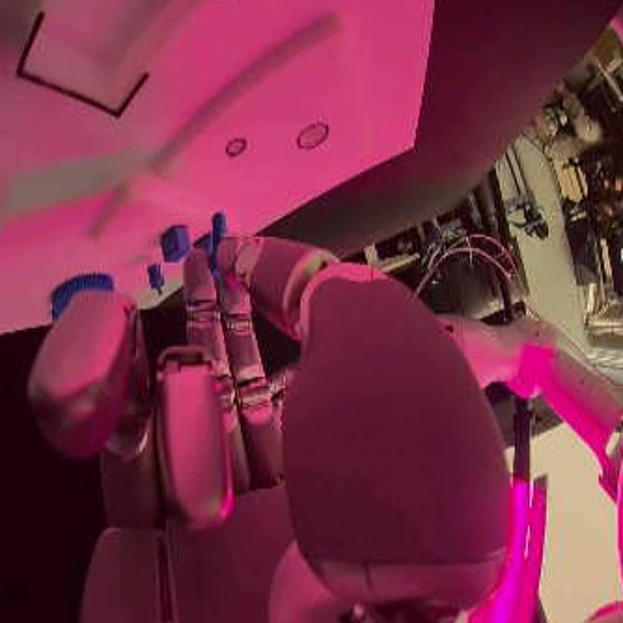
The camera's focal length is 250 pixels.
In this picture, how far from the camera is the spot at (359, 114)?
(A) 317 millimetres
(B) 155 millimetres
B
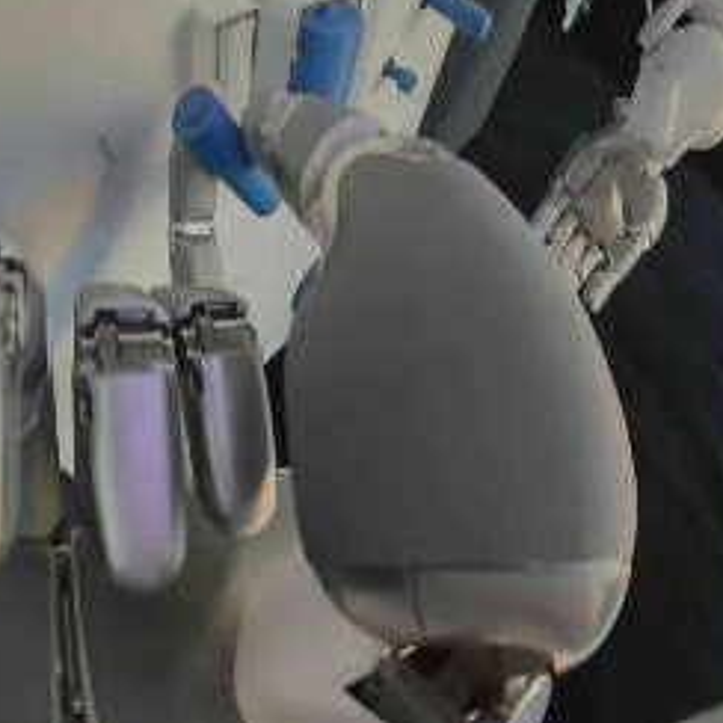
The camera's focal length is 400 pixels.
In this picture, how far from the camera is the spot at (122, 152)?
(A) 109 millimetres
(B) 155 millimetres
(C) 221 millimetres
A
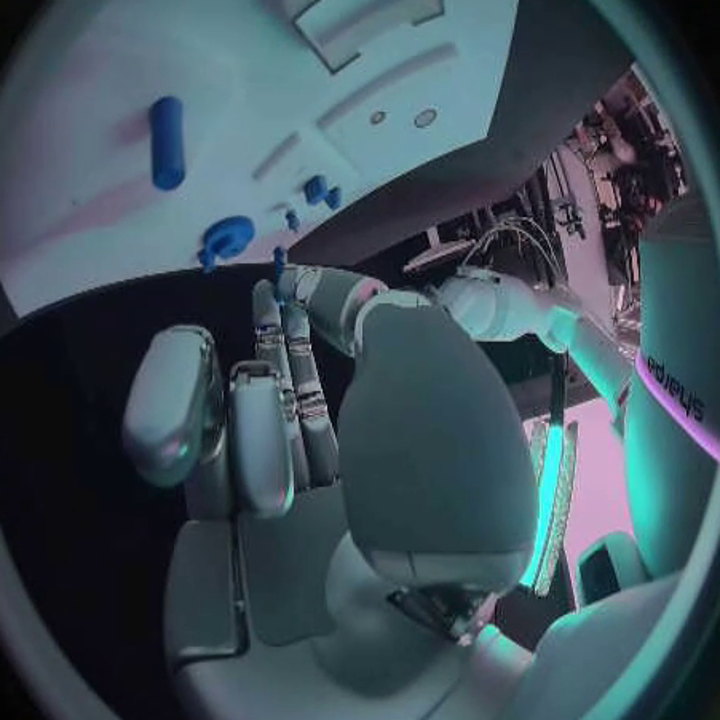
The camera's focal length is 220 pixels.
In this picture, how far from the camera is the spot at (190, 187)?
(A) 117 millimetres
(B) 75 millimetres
A
